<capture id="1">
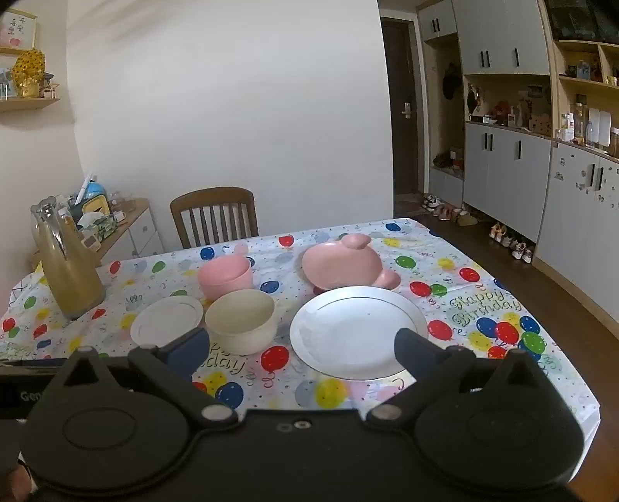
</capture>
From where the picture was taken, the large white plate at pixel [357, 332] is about 17.4 inches away.
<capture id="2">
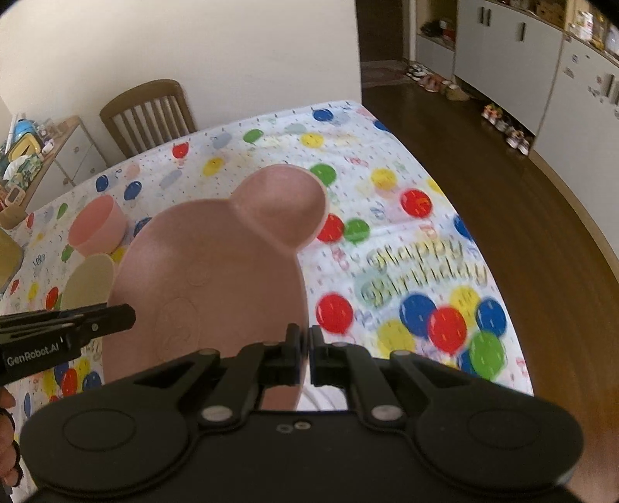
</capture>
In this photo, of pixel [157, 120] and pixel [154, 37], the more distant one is pixel [157, 120].
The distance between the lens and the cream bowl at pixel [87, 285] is 12.9 inches.
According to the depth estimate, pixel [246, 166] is 18.2 inches from the camera.
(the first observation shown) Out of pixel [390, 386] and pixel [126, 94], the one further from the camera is pixel [126, 94].
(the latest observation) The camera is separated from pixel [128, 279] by 7.3 inches.
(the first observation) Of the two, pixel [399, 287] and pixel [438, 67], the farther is pixel [438, 67].
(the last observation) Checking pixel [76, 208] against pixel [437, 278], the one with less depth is pixel [437, 278].
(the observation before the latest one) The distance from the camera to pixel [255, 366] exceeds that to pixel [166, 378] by 13.3 inches.
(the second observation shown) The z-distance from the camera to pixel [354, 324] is 11.5 inches.
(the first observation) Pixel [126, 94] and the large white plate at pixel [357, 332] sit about 57.3 inches from each other.
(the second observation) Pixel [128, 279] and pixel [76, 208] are 20.5 inches apart.
